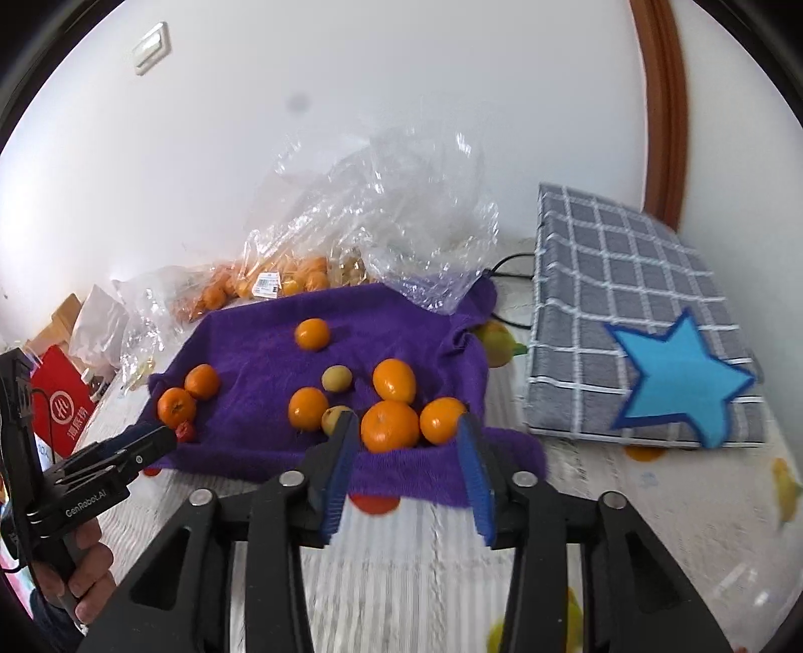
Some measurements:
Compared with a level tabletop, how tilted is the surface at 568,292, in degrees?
37 degrees.
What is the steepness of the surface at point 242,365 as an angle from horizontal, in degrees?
2 degrees.
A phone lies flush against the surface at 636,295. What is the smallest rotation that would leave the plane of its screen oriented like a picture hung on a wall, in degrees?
72 degrees.
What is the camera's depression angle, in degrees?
36 degrees.
